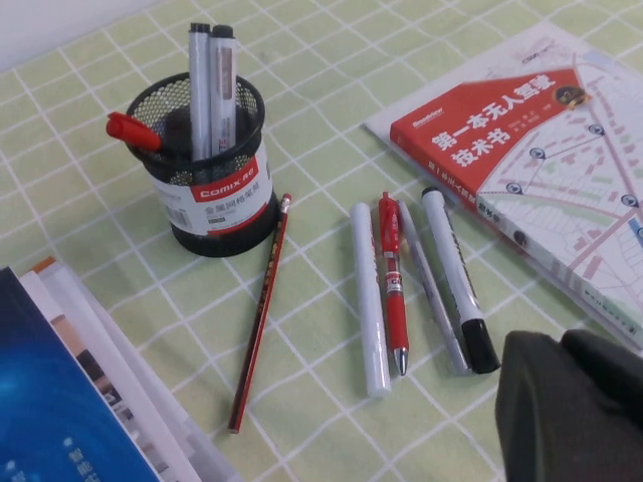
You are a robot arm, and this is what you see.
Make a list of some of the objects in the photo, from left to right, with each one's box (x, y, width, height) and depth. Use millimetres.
- blue book: [0, 268, 159, 214], 332 mm
- white book: [20, 261, 222, 221], 336 mm
- red marker: [105, 112, 75, 46], 350 mm
- black mesh pen holder: [127, 72, 151, 185], 400 mm
- white marker: [189, 23, 22, 138], 382 mm
- white marker: [209, 25, 28, 130], 383 mm
- white marker: [351, 203, 40, 195], 369 mm
- red and white book: [367, 23, 276, 326], 462 mm
- red pen: [379, 192, 30, 184], 437 mm
- silver pen: [398, 201, 73, 175], 374 mm
- white marker: [422, 188, 78, 186], 366 mm

